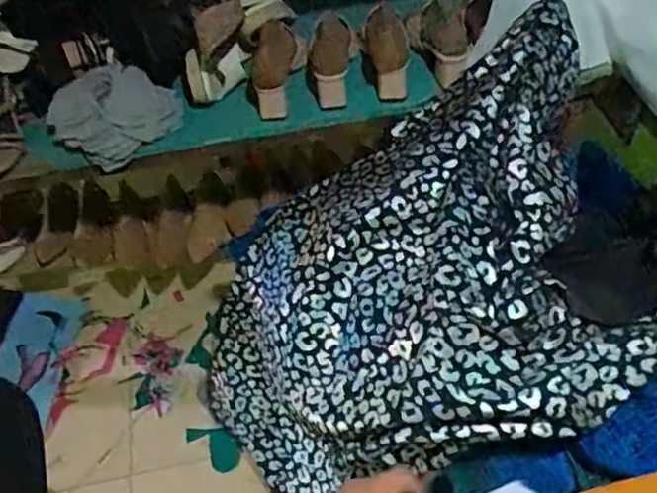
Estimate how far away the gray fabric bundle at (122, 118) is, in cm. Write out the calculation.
Opposite edges: (65, 147), (154, 83)
True span ≈ 18.2 cm
Apparent span = √((154 − 65)² + (147 − 83)²) = 110 px
Focal length ≈ 680 px
Distance from the camera = focal length × true span / apparent span = 680 × 18.2 / 110 = 112.5 cm
